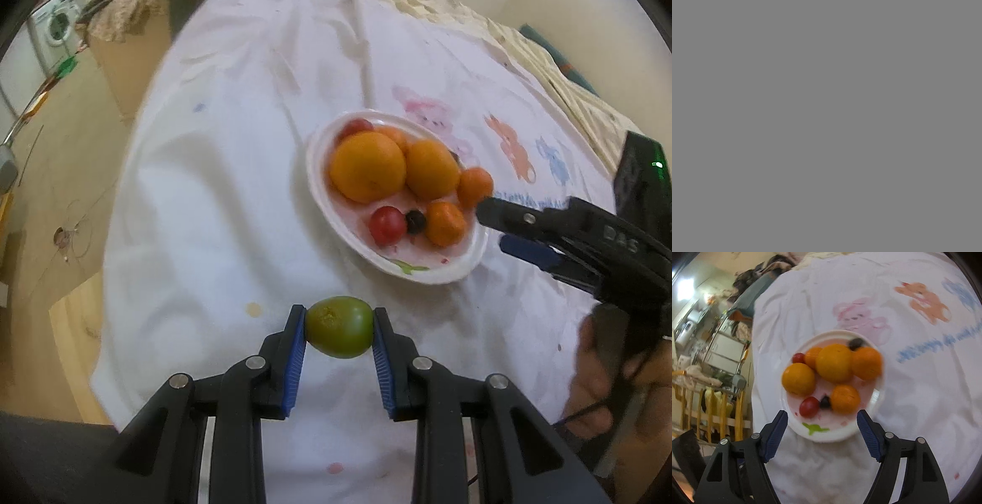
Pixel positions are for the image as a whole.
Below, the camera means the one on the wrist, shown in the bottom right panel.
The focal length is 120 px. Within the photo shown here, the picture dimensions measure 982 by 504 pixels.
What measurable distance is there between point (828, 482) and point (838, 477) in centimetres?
2.1

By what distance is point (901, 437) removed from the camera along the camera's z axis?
11.6 cm

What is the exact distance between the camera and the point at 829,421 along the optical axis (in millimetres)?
186

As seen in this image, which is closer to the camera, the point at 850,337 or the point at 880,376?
the point at 880,376

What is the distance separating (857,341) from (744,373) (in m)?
2.13

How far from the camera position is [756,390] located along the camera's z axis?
0.28 metres

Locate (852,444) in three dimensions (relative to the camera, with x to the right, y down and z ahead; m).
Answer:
(0.044, 0.094, 0.155)

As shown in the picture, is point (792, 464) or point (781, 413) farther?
point (792, 464)

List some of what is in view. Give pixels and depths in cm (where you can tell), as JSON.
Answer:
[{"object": "dark berry", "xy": [825, 402], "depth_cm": 18.5}, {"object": "wooden rail", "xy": [711, 407]}]

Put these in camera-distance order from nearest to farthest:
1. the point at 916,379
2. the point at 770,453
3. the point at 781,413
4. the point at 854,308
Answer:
the point at 770,453 < the point at 781,413 < the point at 916,379 < the point at 854,308

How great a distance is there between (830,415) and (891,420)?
0.323 feet

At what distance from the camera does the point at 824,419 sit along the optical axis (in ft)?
0.63

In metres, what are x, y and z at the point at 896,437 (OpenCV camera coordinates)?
(0.054, 0.041, 0.068)

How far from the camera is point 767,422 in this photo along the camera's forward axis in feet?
0.78

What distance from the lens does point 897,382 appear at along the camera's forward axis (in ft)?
0.47

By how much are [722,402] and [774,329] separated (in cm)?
147.4

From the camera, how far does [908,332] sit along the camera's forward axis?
145mm

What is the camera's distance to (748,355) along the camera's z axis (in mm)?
1942
